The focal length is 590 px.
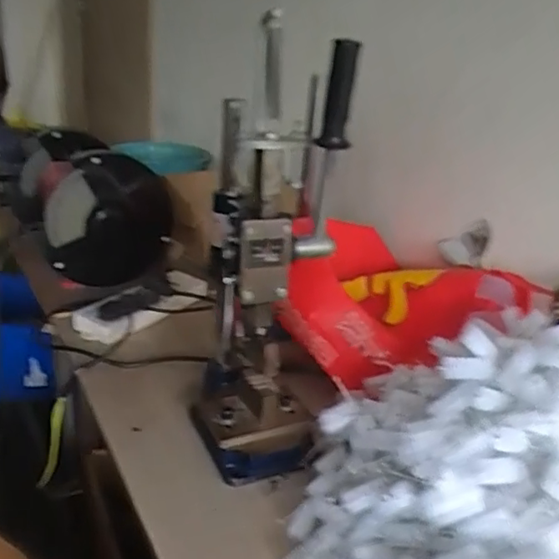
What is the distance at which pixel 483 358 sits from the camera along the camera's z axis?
54.5 cm

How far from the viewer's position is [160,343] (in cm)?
99.1

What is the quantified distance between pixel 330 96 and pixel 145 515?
1.524 ft

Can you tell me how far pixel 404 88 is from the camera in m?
0.994

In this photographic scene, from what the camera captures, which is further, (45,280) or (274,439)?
(45,280)

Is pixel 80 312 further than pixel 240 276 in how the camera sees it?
Yes

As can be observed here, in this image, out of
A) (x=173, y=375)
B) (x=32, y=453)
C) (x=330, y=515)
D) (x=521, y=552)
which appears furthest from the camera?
(x=32, y=453)

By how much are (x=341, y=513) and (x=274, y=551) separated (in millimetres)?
71

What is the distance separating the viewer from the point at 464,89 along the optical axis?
101.5 centimetres

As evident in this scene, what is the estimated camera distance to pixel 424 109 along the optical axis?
1049mm

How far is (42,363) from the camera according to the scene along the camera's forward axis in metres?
1.762

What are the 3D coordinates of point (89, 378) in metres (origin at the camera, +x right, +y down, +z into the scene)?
(-0.266, 0.140, 0.836)

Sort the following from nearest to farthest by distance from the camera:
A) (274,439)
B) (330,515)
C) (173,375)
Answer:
(330,515) < (274,439) < (173,375)

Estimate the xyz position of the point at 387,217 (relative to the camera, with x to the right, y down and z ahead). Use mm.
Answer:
(232, -133, 1276)

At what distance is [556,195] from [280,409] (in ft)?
1.697

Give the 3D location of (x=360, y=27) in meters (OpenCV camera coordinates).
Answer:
(0.101, -0.312, 0.741)

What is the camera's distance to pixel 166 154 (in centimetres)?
203.5

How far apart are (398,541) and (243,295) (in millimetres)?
273

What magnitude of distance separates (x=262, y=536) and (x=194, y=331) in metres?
0.446

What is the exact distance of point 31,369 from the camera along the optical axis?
177.3 centimetres

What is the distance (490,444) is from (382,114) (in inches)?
28.18

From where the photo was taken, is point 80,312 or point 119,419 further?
point 80,312

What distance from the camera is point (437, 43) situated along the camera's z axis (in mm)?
900
